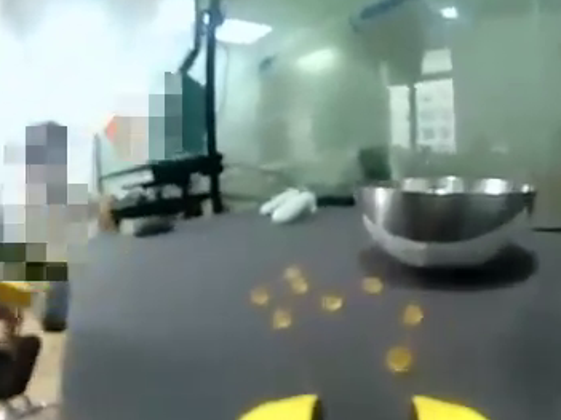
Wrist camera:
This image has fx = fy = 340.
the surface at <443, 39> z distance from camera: 61.9 cm
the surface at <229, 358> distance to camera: 20.8 cm
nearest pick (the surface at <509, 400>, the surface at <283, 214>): The surface at <509, 400>
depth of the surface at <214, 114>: 106.4 cm
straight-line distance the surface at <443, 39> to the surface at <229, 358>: 74.3 cm
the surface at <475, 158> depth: 60.9 cm
